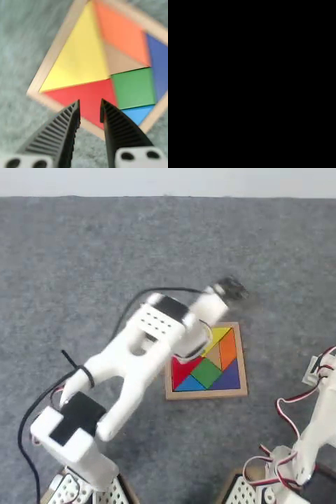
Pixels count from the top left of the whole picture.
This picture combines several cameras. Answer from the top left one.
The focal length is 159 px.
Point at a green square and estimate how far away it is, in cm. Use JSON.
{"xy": [134, 87], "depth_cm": 14.1}
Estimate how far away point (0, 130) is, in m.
0.180
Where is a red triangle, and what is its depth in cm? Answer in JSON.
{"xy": [87, 96], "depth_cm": 14.8}
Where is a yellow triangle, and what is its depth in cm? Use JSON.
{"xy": [76, 59], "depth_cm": 13.7}
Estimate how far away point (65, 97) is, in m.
0.150
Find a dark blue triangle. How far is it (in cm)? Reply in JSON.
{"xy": [164, 64], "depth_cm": 13.6}
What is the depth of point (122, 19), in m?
0.127
